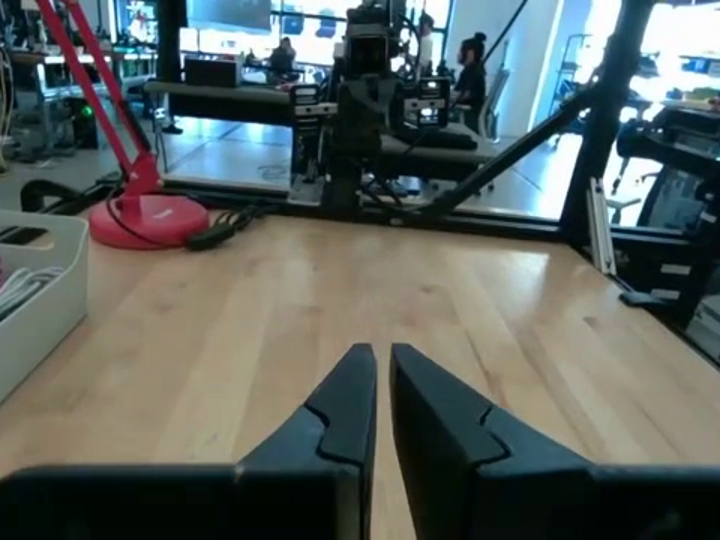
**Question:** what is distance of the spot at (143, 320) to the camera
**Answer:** Maybe 16.7 in.

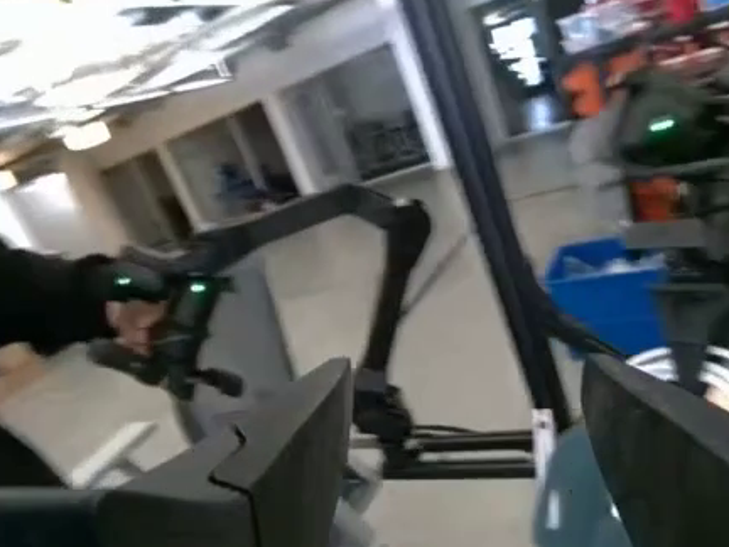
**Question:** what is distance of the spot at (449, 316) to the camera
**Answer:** Maybe 138.1 in.

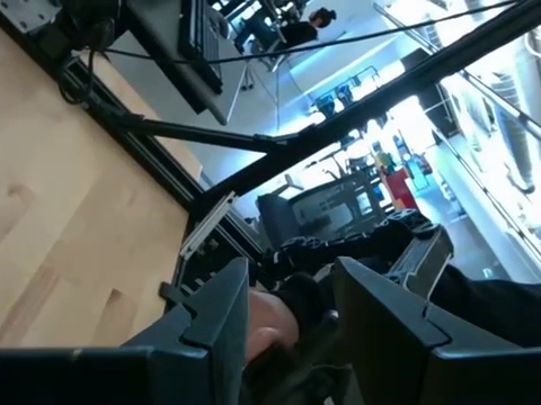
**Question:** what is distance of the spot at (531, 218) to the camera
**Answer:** Maybe 192.2 in.

